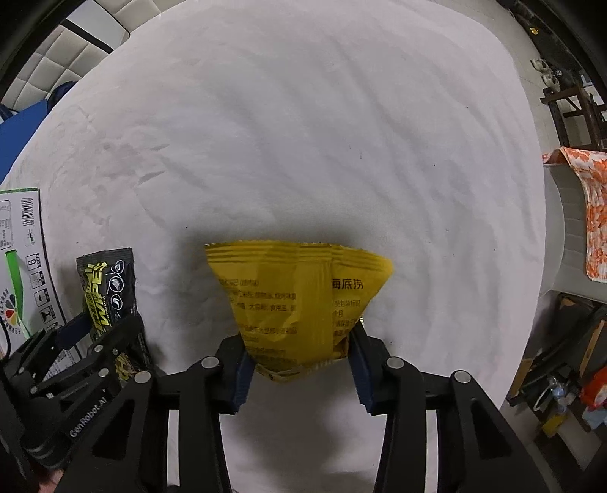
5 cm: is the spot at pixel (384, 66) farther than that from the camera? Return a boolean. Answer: True
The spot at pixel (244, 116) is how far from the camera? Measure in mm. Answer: About 108 mm.
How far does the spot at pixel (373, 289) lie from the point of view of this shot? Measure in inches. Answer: About 3.5 in.
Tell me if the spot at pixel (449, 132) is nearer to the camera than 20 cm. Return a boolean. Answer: True
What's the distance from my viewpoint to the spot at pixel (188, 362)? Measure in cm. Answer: About 14.1 cm.
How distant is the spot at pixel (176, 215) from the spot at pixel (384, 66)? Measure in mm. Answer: About 152 mm.
